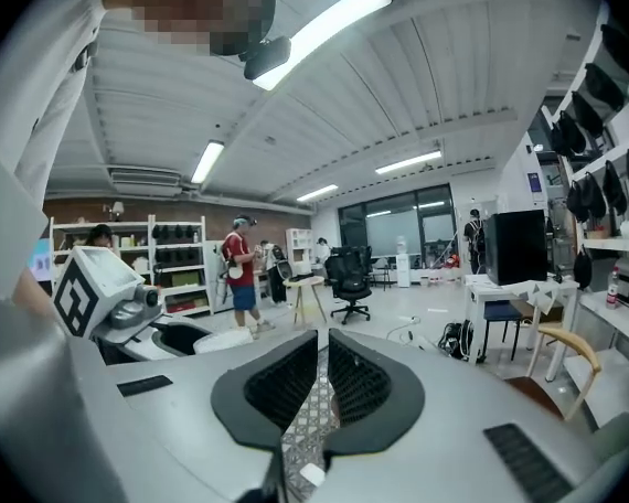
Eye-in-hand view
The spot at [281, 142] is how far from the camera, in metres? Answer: About 2.477 m.
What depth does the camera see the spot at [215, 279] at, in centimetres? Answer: Looks like 334.2 cm.
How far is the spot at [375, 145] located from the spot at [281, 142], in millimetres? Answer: Around 1662 mm, point to point.
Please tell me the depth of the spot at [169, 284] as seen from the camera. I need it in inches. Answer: The camera is 110.0 in from the spot at [169, 284].
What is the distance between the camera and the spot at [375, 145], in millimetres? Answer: The spot at [375, 145] sits about 2621 mm away.
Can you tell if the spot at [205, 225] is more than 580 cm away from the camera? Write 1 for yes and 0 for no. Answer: 0
